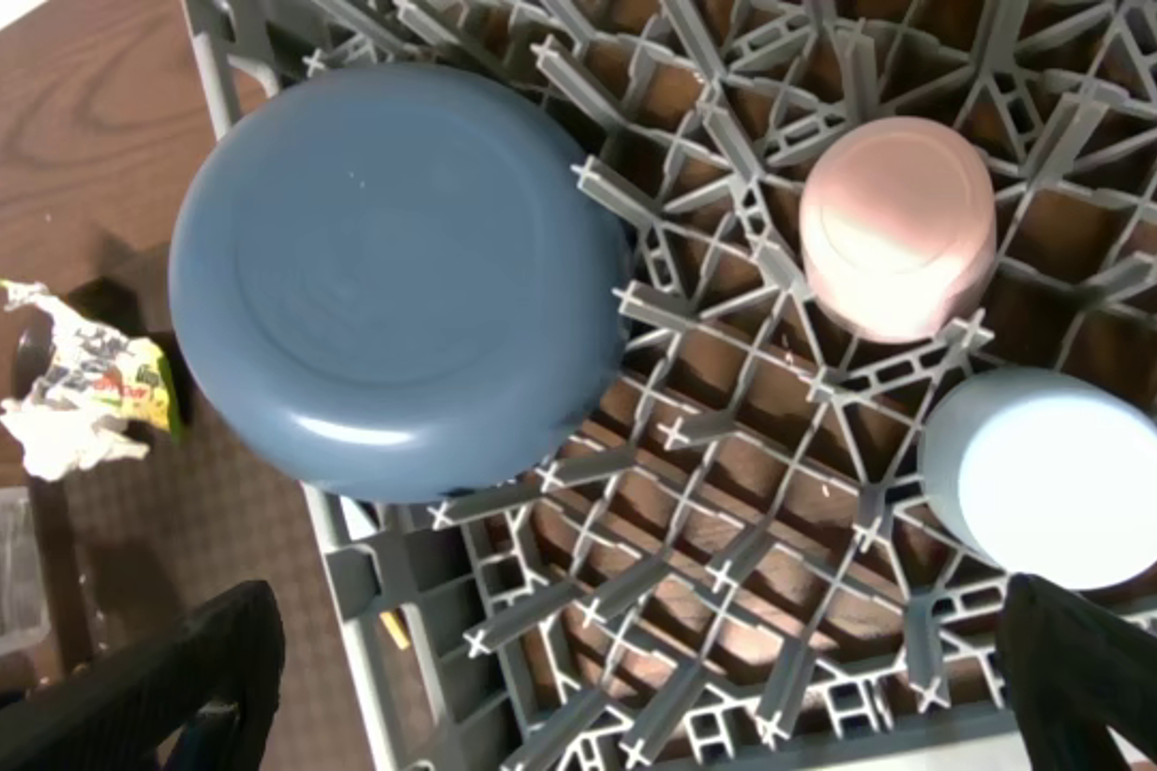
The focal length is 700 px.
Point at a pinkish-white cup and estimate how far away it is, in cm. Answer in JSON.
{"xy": [896, 210], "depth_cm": 21.1}
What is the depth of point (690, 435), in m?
0.255
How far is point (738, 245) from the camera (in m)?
0.312
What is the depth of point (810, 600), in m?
0.322
